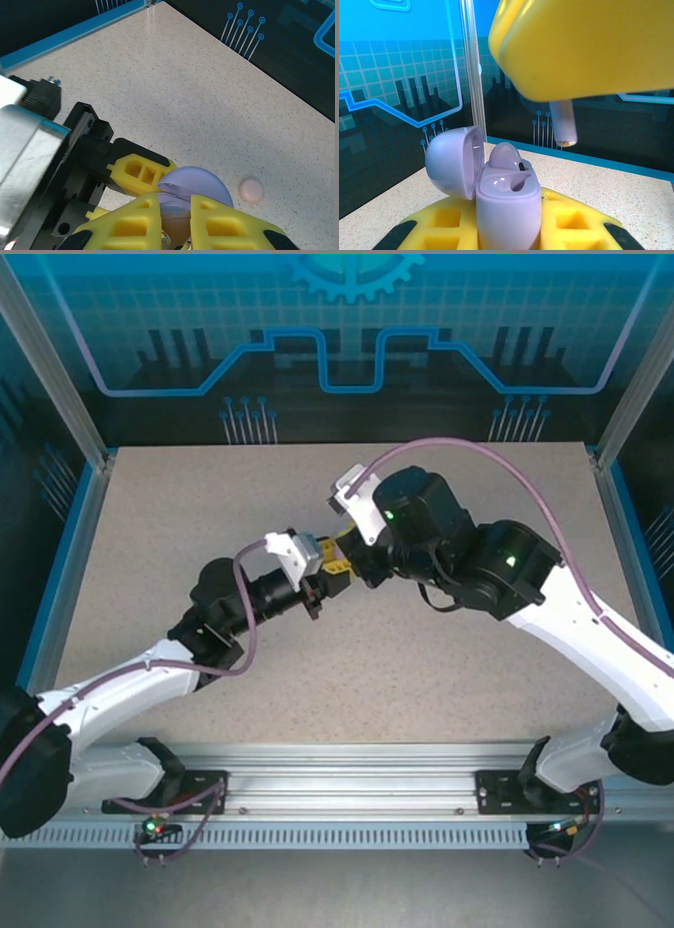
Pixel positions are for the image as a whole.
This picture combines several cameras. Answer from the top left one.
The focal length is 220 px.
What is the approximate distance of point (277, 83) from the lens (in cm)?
63.0

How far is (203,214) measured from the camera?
0.237ft

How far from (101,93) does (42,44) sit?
0.261 metres

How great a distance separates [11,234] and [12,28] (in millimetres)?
690

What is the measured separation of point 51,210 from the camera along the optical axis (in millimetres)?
122

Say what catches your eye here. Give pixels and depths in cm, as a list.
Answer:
- small round pink case [251, 189]: 44.9 cm
- case lid [198, 183]: 12.2 cm

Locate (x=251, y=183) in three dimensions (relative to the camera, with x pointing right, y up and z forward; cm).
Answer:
(17.6, -12.2, 45.7)

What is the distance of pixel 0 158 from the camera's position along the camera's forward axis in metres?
0.070

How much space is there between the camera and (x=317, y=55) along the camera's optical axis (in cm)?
51.7

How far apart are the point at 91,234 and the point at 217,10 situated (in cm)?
71.9

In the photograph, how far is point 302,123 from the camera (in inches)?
22.34

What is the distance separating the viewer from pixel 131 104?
554 millimetres

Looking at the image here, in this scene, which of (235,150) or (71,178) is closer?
(71,178)

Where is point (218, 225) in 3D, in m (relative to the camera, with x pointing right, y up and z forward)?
(0.016, -0.033, 0.071)

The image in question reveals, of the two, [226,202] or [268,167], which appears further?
[268,167]

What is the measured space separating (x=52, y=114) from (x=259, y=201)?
465 mm

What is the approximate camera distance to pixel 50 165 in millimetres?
77

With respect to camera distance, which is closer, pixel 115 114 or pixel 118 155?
pixel 118 155
